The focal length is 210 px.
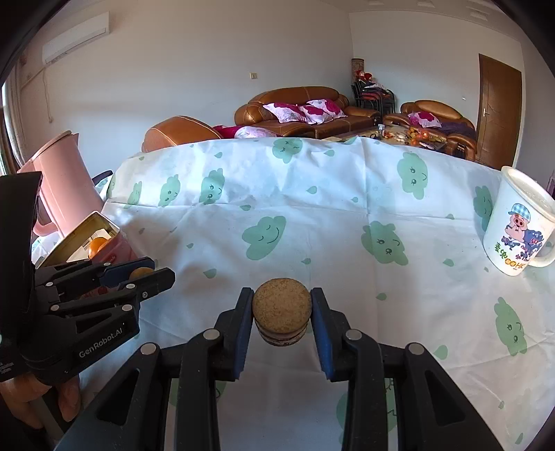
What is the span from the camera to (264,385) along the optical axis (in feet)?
0.370

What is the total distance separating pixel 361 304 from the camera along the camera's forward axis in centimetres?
15.1

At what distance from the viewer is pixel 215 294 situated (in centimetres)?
17.4

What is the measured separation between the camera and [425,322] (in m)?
0.127

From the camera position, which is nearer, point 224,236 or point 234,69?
point 224,236

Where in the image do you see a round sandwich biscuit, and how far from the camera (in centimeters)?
(282,312), 10.6 centimeters

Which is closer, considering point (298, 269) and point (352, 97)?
point (298, 269)

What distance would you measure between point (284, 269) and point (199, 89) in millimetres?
2638

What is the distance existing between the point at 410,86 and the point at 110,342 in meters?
4.495

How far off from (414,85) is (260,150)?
4218 millimetres

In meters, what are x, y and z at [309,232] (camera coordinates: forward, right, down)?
(0.223, 0.031, -0.006)

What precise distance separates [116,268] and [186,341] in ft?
0.283

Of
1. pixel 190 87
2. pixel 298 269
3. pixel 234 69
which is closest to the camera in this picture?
pixel 298 269

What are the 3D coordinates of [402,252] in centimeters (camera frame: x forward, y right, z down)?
(18.4, 12.0, 1.3)

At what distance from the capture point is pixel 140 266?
0.164 m

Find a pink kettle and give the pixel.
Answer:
(66, 180)

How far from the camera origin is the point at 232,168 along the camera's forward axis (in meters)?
0.303

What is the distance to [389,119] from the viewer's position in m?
2.592

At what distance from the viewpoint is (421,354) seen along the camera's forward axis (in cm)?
5.9
